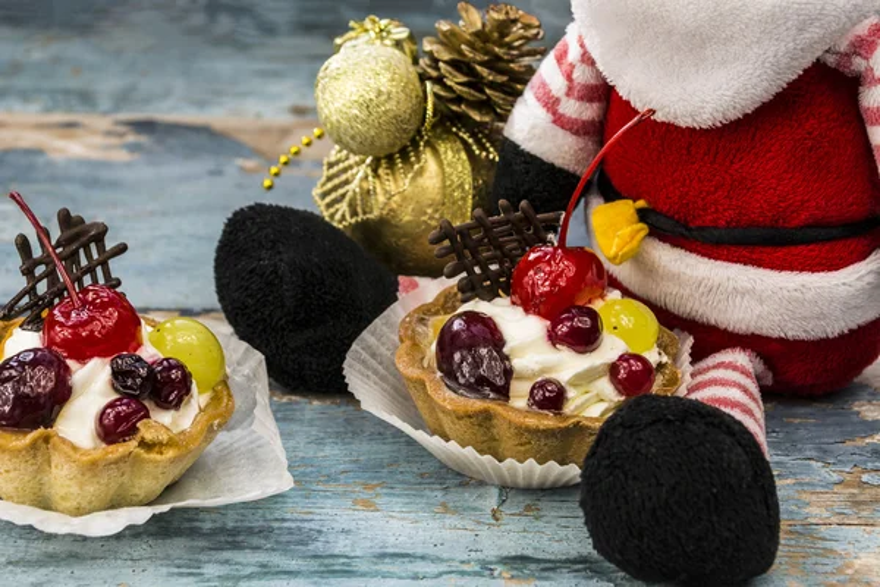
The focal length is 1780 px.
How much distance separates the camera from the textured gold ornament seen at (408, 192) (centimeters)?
52.7

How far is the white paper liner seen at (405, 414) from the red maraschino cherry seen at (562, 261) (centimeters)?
6.2

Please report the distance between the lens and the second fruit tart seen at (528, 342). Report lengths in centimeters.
43.0

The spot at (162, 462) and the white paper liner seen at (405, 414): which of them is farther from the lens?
white paper liner seen at (405, 414)

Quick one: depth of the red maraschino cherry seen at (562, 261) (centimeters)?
44.1

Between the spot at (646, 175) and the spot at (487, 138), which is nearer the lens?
spot at (646, 175)

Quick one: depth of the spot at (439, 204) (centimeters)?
52.8

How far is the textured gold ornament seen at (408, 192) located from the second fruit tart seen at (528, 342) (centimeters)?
11.0

